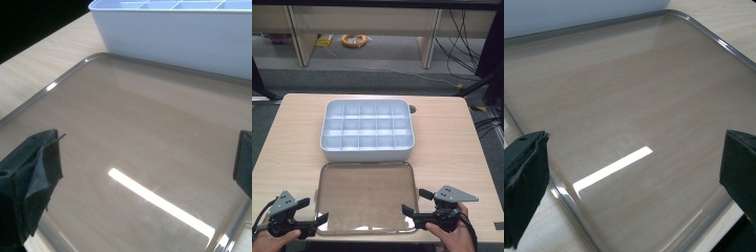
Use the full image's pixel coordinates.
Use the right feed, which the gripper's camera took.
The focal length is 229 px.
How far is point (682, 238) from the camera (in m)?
0.154
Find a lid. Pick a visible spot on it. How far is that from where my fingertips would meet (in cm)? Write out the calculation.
Where the fingertips would meet: at (637, 141), depth ≈ 11.4 cm
Lid: at (631, 105), depth ≈ 21.9 cm
Ahead = object depth - fingertip depth = 21.9 - 11.4 = 10.5 cm
Right of the fingertips ≈ 0.4 cm
Down from the fingertips ≈ -2.7 cm
Distance = sqrt(ahead^2 + right^2 + down^2) = sqrt(10.5^2 + 0.4^2 + (-2.7)^2) = 10.8 cm
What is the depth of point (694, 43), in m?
0.328
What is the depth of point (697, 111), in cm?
23.9
